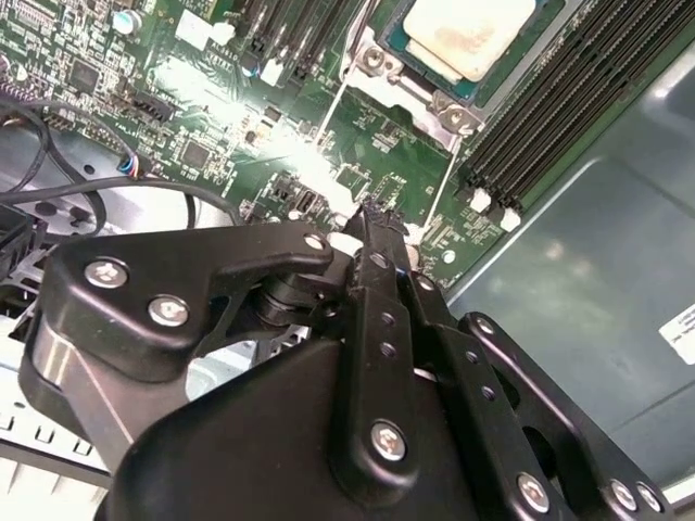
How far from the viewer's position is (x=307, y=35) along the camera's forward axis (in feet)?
0.60

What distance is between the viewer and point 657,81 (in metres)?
0.19

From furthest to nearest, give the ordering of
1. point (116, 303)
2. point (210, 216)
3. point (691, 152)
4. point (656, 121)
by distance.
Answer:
point (210, 216), point (656, 121), point (691, 152), point (116, 303)

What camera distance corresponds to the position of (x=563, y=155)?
21.2cm

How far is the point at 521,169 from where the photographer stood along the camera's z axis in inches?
8.48

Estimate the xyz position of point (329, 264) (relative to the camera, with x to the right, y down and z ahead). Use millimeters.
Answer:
(-4, 2, 120)

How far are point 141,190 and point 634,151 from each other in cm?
24.8

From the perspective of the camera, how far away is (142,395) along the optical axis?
6.6cm

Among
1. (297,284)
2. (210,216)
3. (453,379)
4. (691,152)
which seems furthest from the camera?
(210,216)

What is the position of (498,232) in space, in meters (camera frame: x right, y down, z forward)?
(0.086, -0.014, 0.241)

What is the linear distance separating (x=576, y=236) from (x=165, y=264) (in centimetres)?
18.2

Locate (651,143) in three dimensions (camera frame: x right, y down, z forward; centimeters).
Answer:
(13.1, -4.9, 18.3)

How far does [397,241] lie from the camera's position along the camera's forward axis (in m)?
0.15

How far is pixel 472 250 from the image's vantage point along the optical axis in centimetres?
24.7

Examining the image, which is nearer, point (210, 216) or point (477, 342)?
point (477, 342)

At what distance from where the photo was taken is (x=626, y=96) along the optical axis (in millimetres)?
198

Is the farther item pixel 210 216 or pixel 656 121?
pixel 210 216

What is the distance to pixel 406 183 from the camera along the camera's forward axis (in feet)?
0.73

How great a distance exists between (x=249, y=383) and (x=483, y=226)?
0.646 feet

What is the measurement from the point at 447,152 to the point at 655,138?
8.8cm

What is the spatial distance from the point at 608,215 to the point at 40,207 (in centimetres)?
29.5

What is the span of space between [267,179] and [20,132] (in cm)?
13.3

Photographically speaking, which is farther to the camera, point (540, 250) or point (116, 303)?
point (540, 250)
